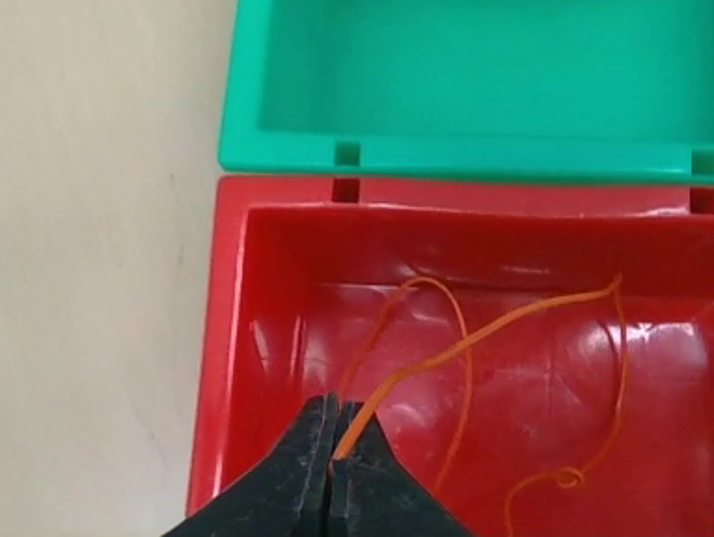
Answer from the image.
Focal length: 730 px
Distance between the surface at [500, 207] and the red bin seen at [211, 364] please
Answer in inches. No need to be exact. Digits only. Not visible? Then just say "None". 3
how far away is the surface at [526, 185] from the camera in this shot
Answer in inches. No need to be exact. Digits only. 7
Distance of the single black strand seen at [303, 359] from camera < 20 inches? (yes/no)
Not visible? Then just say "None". None
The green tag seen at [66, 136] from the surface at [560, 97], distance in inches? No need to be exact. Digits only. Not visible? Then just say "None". None
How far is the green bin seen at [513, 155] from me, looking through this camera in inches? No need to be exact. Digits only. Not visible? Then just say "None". 7
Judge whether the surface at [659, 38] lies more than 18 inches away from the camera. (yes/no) no
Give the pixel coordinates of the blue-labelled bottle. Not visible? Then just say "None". None
